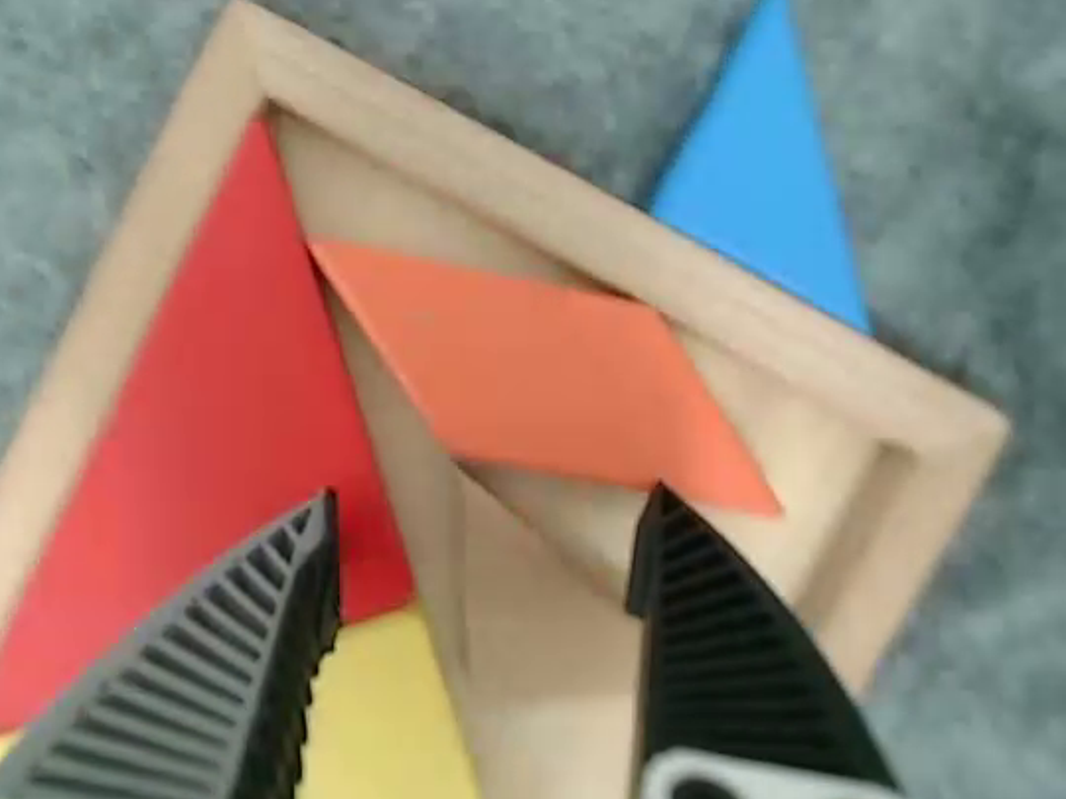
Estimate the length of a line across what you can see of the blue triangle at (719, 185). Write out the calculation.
True span ≈ 2.1 cm
Opposite edges: (652, 202), (829, 159)
Span in pixels = √((829 - 652)² + (202 - 159)²) = 182 px
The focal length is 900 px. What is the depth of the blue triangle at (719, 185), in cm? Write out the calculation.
Distance = focal length · true span / span in pixels = 900 · 2.1 / 182 = 10.4 cm
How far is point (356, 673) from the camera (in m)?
0.119
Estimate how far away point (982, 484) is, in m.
0.119
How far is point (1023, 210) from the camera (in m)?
0.113
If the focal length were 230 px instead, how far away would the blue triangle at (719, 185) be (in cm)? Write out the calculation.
Distance = focal length · true span / span in pixels = 230 · 2.1 / 182 = 2.7 cm
